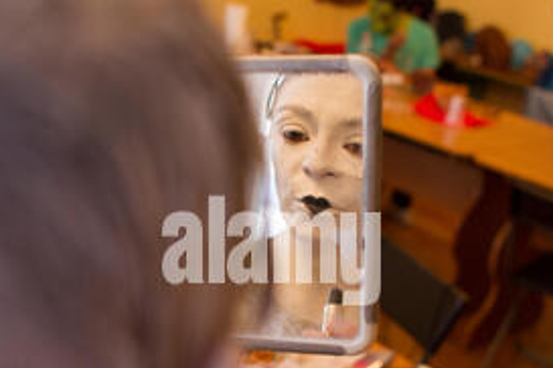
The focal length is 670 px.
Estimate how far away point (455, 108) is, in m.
2.920
